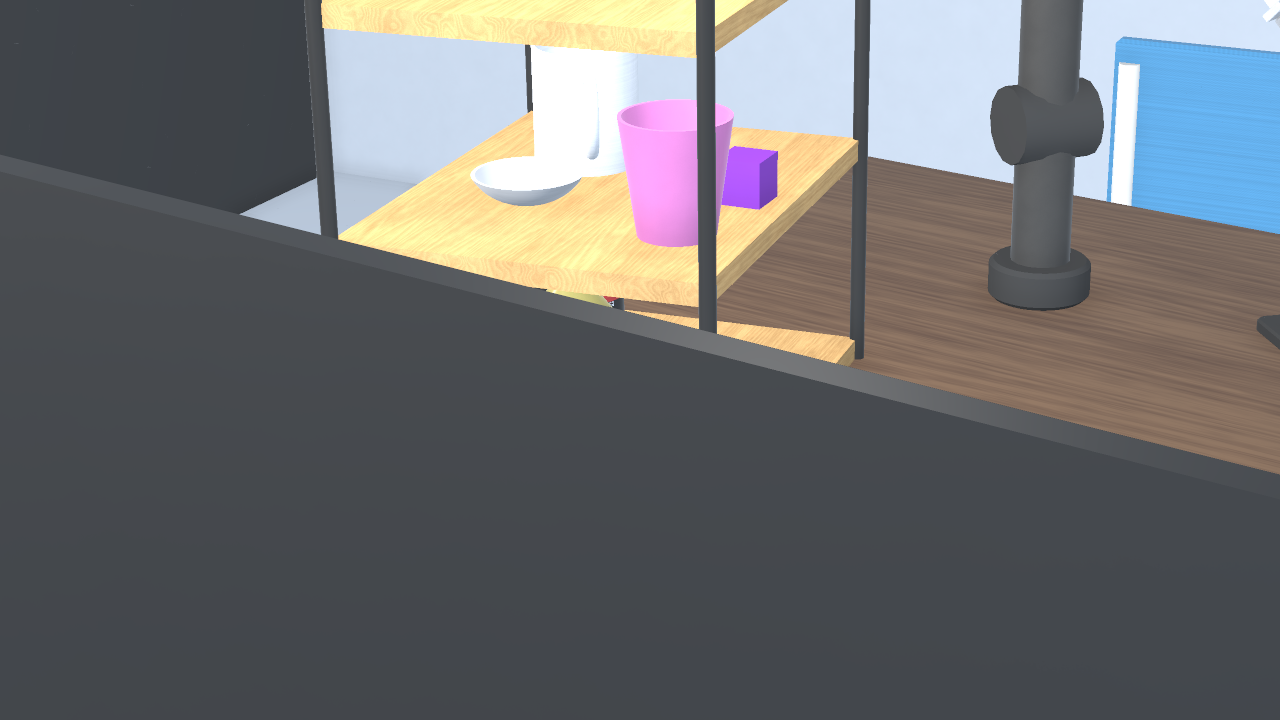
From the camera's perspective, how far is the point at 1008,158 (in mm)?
2066

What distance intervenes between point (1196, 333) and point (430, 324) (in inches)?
44.06

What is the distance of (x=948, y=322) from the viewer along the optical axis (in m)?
2.069

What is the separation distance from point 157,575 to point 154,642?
44 millimetres

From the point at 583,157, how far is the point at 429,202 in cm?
13.1

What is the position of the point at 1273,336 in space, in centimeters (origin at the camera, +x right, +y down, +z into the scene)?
(54.0, -2.0, 200.0)

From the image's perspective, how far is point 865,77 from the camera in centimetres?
190.0

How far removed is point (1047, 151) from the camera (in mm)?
2046

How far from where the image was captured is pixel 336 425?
1137 mm

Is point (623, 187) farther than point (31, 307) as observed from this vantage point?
Yes

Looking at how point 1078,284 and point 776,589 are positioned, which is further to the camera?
point 1078,284

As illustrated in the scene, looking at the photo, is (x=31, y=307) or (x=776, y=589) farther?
(x=31, y=307)

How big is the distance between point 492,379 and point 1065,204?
1.117m

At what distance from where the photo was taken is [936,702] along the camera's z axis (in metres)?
0.963

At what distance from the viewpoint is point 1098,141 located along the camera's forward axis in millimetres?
2057

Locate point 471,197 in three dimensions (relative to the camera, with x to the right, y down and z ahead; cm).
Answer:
(-12.9, -12.4, 179.8)

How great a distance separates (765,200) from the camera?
1766 millimetres
